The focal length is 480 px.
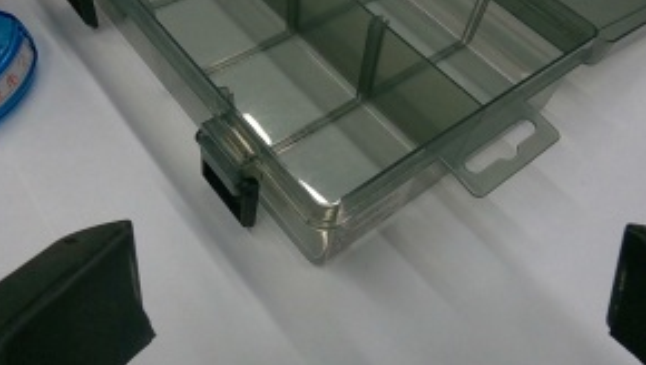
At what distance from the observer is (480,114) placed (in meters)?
0.149

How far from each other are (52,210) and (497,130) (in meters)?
0.150

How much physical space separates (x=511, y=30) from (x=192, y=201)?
149 millimetres

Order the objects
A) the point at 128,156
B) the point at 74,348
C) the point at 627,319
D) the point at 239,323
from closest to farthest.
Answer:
1. the point at 74,348
2. the point at 627,319
3. the point at 239,323
4. the point at 128,156

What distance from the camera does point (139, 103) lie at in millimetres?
193

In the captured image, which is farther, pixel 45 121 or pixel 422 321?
pixel 45 121

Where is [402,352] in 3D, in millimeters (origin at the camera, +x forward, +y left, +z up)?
(147, -25, -53)

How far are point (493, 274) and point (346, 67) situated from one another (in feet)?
0.326

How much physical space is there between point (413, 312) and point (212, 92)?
0.093 metres

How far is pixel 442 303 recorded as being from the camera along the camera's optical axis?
15.7cm

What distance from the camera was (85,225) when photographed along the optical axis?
16.3 centimetres

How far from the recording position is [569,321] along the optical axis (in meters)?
0.157

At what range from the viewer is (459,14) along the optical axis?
8.88 inches

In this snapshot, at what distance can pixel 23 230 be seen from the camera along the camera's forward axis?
0.160 metres

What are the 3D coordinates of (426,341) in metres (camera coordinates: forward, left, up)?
(0.150, -0.033, -0.050)

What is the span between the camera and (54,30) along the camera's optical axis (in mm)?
212

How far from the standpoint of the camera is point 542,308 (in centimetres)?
15.9

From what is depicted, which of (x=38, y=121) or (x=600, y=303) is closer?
(x=600, y=303)

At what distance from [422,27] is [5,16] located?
0.567ft

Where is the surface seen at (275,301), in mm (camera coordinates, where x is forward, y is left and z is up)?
(154, 15, -38)

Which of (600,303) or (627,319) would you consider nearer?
(627,319)

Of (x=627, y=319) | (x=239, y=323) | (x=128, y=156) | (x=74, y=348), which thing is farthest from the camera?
(x=128, y=156)

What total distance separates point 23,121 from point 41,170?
0.025 m
